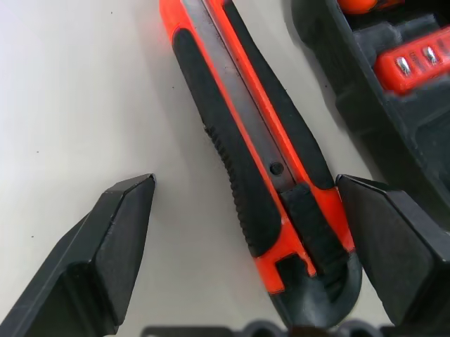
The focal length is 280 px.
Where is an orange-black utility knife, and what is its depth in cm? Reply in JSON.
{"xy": [290, 208], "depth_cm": 9.1}
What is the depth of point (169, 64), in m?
0.111
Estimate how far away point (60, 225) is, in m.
0.095
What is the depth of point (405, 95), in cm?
10.6
